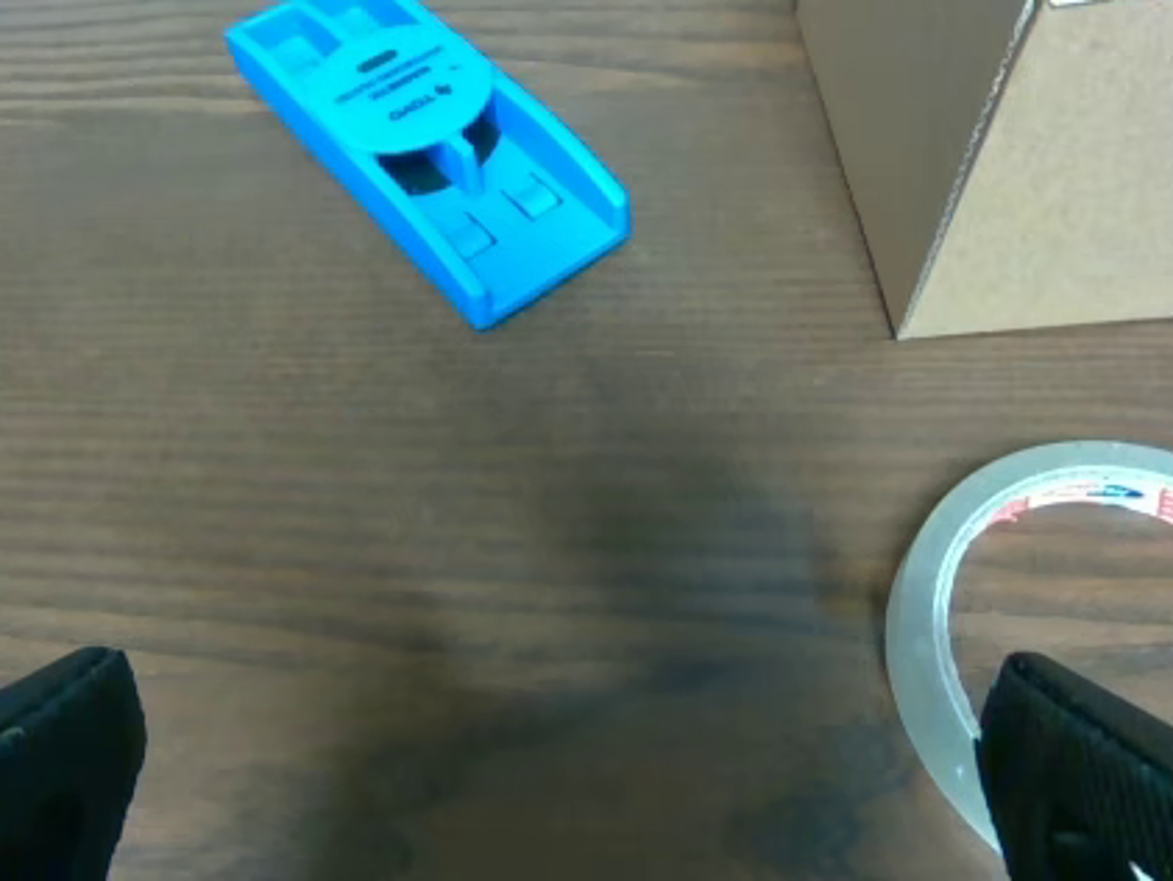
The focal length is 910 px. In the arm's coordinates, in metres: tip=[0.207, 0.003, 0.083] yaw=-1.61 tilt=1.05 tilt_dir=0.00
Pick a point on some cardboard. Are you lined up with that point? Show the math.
Cardboard: at (1132, 96)
Spot straight below the gripper: (581, 829)
Error right in the image: about 0.105 m
Error up in the image: about 0.109 m
Image right, in the arm's axes = (cos(yaw), sin(yaw)) = (cos(-1.61), sin(-1.61)) = (-0.039, -0.999)
Image up, in the arm's axes = (-sin(yaw), cos(yaw)) = (0.999, -0.039)
Move = error right * image right + error up * image up = 0.105 * (-0.039, -0.999) + 0.109 * (0.999, -0.039) = (0.105, -0.109) m
New position = tip + move = (0.207, 0.003) + (0.105, -0.109) = (0.312, -0.106) m
Distance to move = sqrt(0.105^2 + (-0.109)^2) = 0.151 m
Lined up (within 0.02 m)? 0.151 >= 0.02, so no
